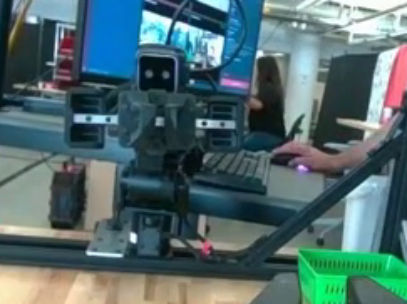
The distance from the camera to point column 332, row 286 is 0.6 m.
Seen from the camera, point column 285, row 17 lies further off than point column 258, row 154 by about 3.3 m.
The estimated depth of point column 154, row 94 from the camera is 0.6 m.
